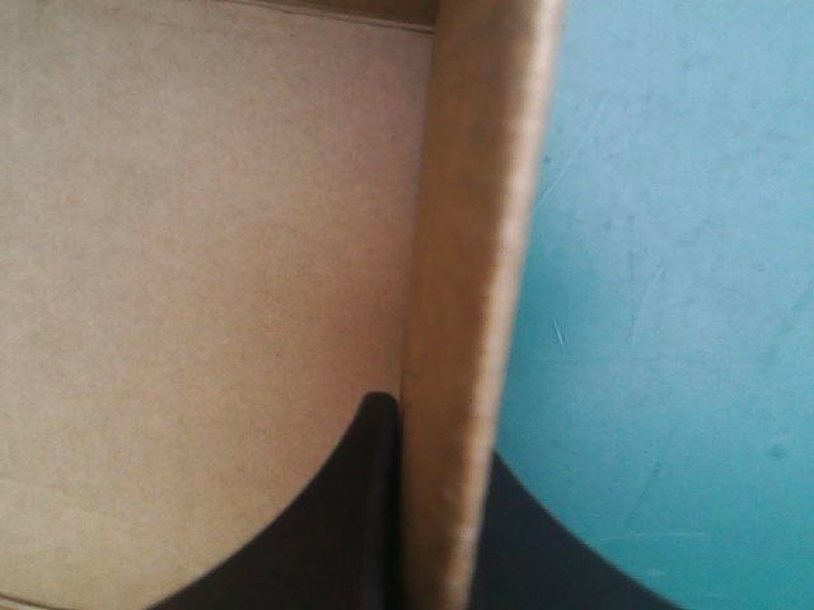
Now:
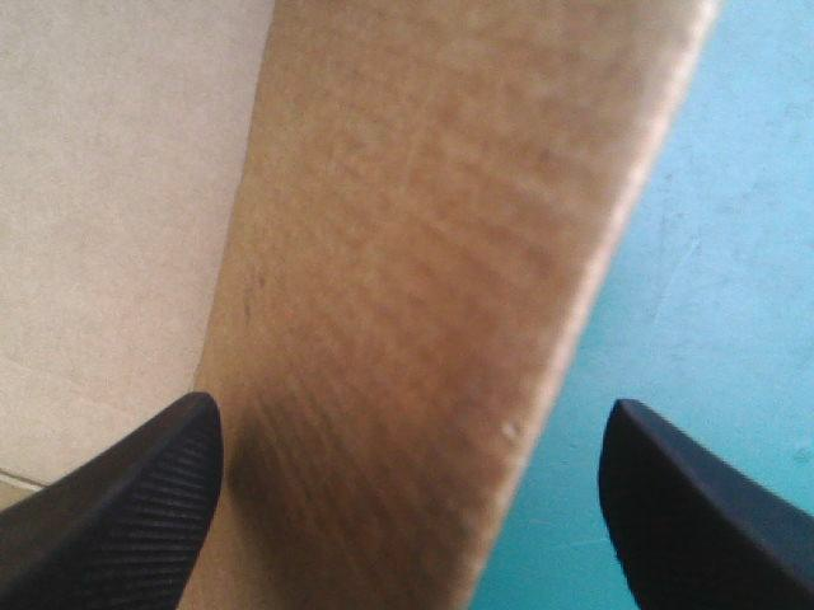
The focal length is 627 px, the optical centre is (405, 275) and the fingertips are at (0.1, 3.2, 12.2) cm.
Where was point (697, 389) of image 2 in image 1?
[676, 397]
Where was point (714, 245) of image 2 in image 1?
[676, 273]
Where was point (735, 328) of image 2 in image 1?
[703, 341]
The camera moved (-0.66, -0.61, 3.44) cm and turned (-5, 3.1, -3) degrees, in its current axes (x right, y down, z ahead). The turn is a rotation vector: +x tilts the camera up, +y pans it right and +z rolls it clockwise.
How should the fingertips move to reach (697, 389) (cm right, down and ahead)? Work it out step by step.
Match in image 1: (676, 397)
Lens distortion: small
Corrected for the turn = (676, 397) rotated by (5, -3.1, 3) degrees = (628, 352)
Parallax in x = 628 − 697 = -69 px
Pixels from centre = 628 − 405 = 223 px
Depth = (focal length × move right − pixels from centre × move ahead) / parallax = (627 × (-0.66) − 223 × 3.44) / (-69) = (-413.82 − 767.12) / (-69) = -1180.94 / (-69) = 17.1 cm
Right of the camera = (x − centre x) × depth / focal length = (697 − 405) × 17.1 / 627 = 8.0 cm
Down from the camera = (y − centre y) × depth / focal length = (389 − 275) × 17.1 / 627 = 3.1 cm
Offset = (right, down, depth) − fingertips = (8.0, 3.1, 17.1) − (0.1, 3.2, 12.2) = (7.9, -0.1, 4.9) cm
Would closing now pinch that exact spot? no
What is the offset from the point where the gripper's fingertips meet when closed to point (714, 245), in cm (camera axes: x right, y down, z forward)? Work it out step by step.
Match in image 1: (676, 273)
Lens distortion: small
Corrected for the turn = (676, 273) rotated by (5, -3.1, 3) degrees = (639, 232)
Parallax in x = 639 − 714 = -75 px
Pixels from centre = 639 − 405 = 234 px
Depth = (focal length × move right − pixels from centre × move ahead) / parallax = (627 × (-0.66) − 234 × 3.44) / (-75) = (-413.82 − 804.96) / (-75) = -1218.78 / (-75) = 16.3 cm
Right of the camera = (x − centre x) × depth / focal length = (714 − 405) × 16.3 / 627 = 8.0 cm
Down from the camera = (y − centre y) × depth / focal length = (245 − 275) × 16.3 / 627 = -0.8 cm
Offset = (right, down, depth) − fingertips = (8.0, -0.8, 16.3) − (0.1, 3.2, 12.2) = (7.9, -4.0, 4.1) cm
Would closing now pinch that exact spot? no
